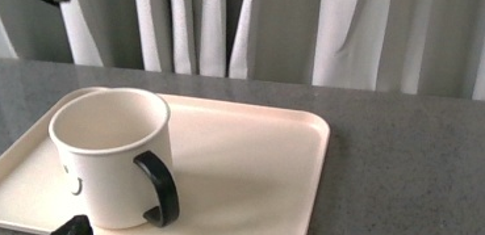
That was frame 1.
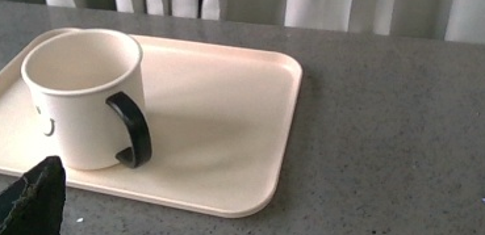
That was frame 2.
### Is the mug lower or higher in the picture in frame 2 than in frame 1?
higher

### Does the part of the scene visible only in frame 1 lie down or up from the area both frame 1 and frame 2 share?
up

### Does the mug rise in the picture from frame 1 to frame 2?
yes

